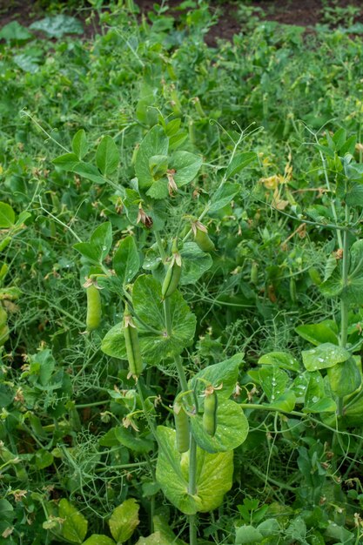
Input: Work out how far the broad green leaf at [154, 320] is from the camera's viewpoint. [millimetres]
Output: 1005 mm.
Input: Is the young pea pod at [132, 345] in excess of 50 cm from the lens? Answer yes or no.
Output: Yes.
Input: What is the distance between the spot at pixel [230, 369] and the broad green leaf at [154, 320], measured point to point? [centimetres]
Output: 8.6 cm.
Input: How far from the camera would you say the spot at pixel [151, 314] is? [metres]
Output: 1.000 m.
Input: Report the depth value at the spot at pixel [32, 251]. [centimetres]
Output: 136.6 cm.
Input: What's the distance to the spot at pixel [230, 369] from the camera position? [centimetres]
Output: 102.8 cm.
